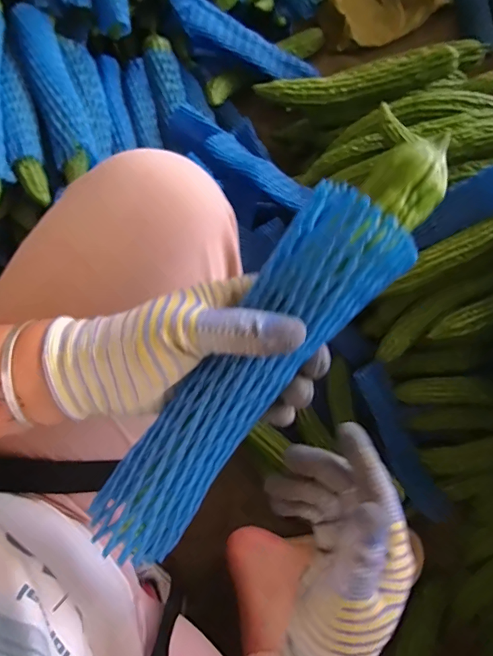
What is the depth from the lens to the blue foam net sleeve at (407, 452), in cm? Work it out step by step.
Edge pixels: (362, 368), (437, 521)
Physical size across the line of sight ≈ 23.4 cm
Size in the image = √((437 − 362)² + (521 − 368)²) = 170 px
Focal length ≈ 450 px
Depth = focal length × physical size / size in the image = 450 × 23.4 / 170 = 61.9 cm
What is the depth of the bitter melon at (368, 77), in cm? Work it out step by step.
Edge pixels: (262, 96), (458, 52)
Physical size across the line of sight ≈ 29.6 cm
Size in the image = √((458 − 262)² + (96 − 52)²) = 201 px
Depth = focal length × physical size / size in the image = 450 × 29.6 / 201 = 66.3 cm
